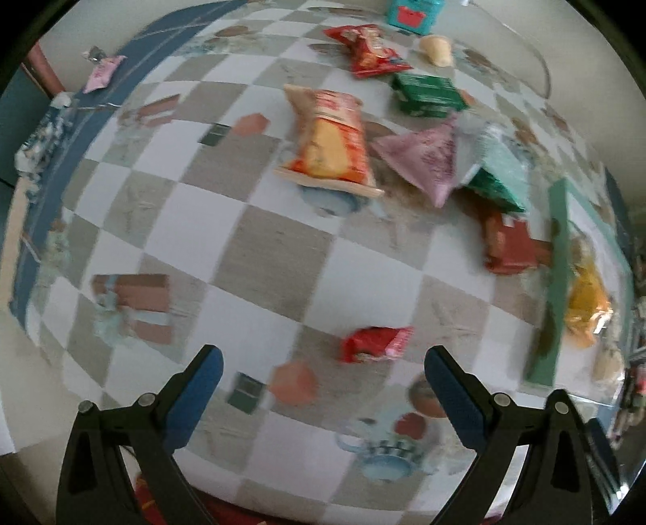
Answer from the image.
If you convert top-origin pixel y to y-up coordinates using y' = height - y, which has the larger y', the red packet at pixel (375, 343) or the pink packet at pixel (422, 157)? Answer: the pink packet
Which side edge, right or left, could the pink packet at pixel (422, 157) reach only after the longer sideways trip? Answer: left
